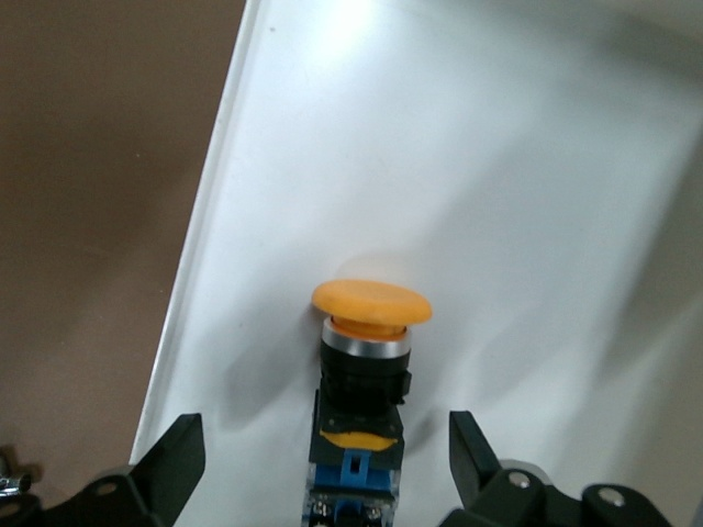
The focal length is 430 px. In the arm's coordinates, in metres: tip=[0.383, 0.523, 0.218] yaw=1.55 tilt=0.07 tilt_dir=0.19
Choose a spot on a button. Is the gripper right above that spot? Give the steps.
Button: at (367, 379)
Spot straight below the gripper: (326, 419)
Gap right in the picture ≈ 0.016 m
Gap up in the picture ≈ 0.015 m
Picture right, in the arm's axes = (cos(yaw), sin(yaw)) = (cos(1.55), sin(1.55)) = (0.021, 1.000)
Picture up, in the arm's axes = (-sin(yaw), cos(yaw)) = (-1.000, 0.021)
Move = gap right * picture right + gap up * picture up = 0.016 * (0.021, 1.000) + 0.015 * (-1.000, 0.021) = (-0.015, 0.016) m
Target = tip + move = (0.383, 0.523) + (-0.015, 0.016) = (0.368, 0.539) m
Length of the move = sqrt((-0.015)^2 + 0.016^2) = 0.022 m
Lined up (within 0.02 m)? 0.022 >= 0.02, so no
